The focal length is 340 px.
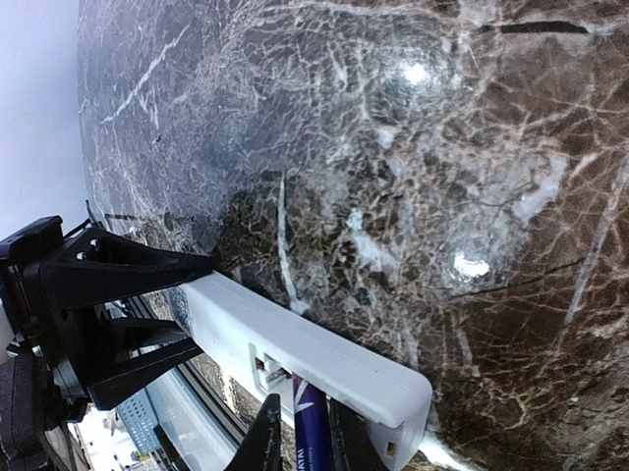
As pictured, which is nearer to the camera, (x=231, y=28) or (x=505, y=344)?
(x=505, y=344)

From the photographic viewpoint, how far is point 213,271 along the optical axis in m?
0.157

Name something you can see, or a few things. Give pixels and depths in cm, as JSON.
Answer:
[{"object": "purple battery", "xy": [311, 422], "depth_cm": 7.5}]

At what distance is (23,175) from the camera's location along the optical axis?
1.609 ft

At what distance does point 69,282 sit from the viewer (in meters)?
0.116

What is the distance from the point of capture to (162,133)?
7.11 inches

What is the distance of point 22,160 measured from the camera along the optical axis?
0.479m

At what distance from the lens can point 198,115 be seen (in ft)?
0.468

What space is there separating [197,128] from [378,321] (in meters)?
0.116

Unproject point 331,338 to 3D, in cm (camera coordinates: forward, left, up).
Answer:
(10.3, -0.8, -3.2)

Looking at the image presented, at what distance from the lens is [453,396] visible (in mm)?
78

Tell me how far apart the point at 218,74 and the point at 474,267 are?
0.380ft

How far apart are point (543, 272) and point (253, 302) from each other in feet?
0.328

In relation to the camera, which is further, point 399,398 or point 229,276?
point 229,276

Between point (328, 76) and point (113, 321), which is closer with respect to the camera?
point (328, 76)

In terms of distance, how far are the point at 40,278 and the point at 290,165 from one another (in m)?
0.113

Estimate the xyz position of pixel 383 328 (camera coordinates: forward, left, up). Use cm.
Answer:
(9.2, -2.2, -2.6)

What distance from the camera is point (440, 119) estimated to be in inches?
2.55
